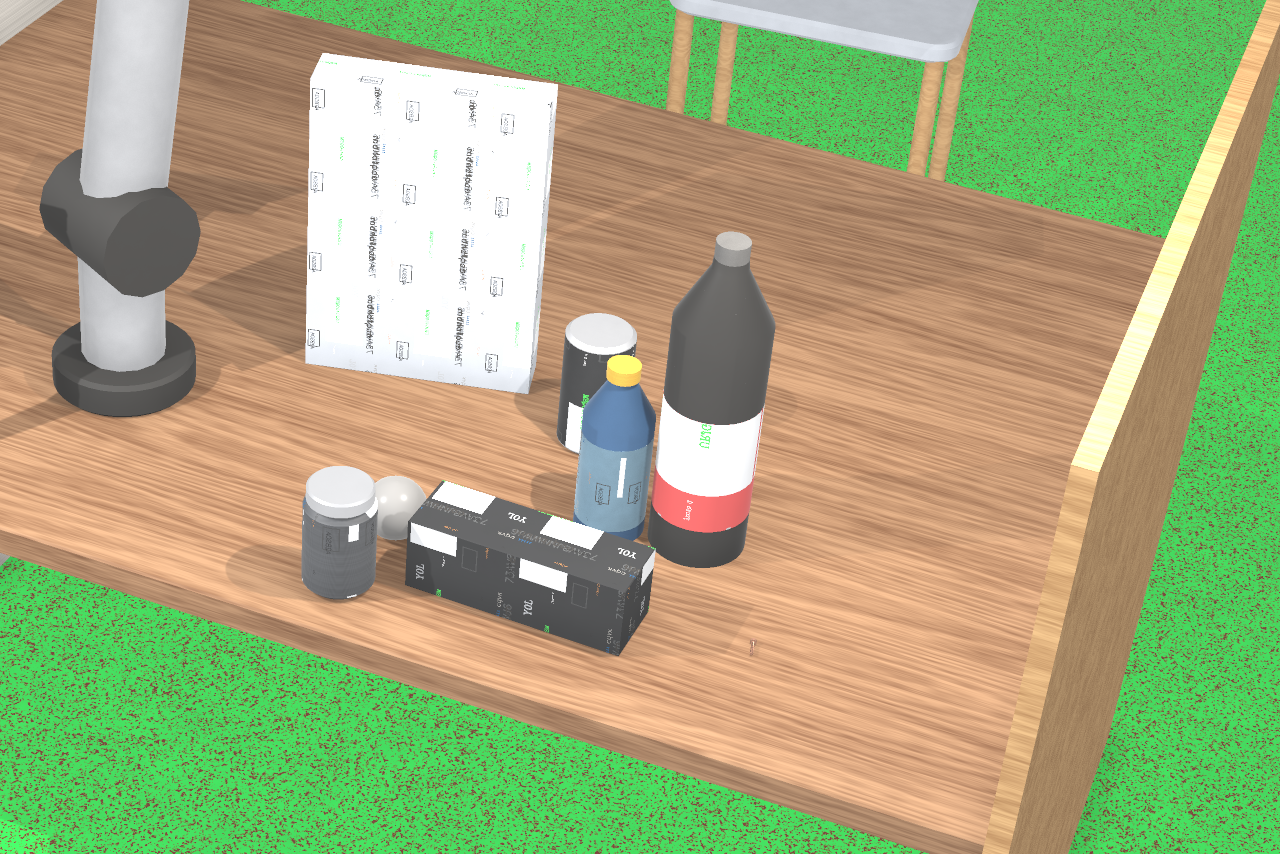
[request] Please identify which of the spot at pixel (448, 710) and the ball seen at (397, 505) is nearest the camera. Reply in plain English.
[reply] The closer one is the ball seen at (397, 505).
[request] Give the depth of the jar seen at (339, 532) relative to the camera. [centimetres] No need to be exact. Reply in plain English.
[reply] About 214 centimeters from the camera.
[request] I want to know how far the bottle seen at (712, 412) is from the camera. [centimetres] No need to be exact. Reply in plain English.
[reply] The camera is 218 centimeters from the bottle seen at (712, 412).
